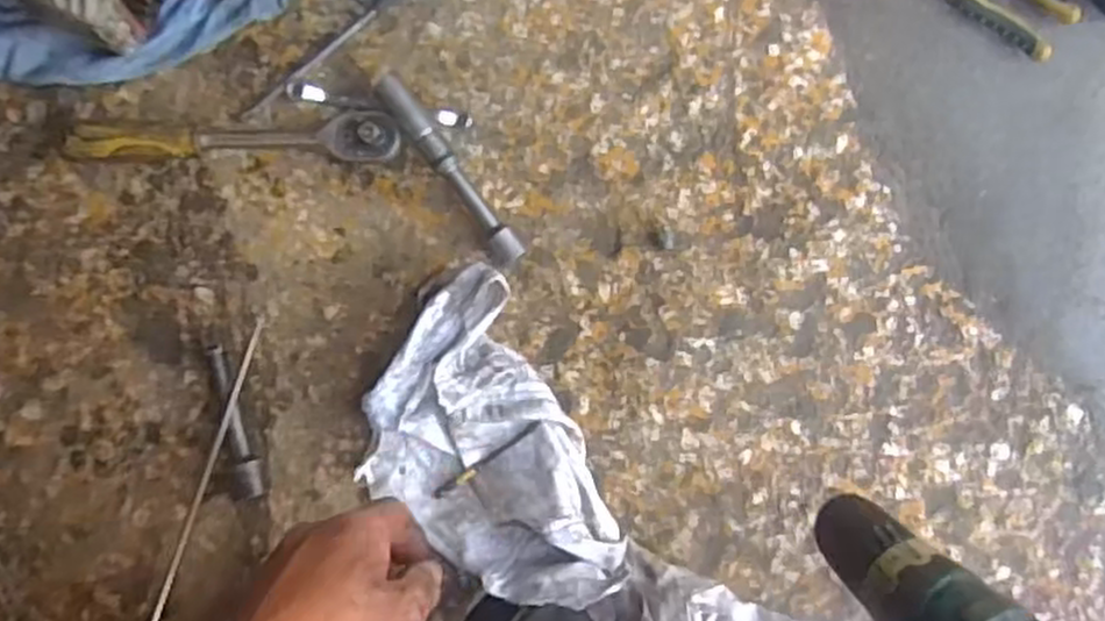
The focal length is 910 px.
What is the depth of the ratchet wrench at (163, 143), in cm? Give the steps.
Edge pixels: (65, 136), (402, 136)
True size across the line of sight ≈ 25.3 cm
Size in the image = 402 - 65 = 337 px
Distance from the camera = focal length × true size / size in the image = 910 × 25.3 / 337 = 68.3 cm
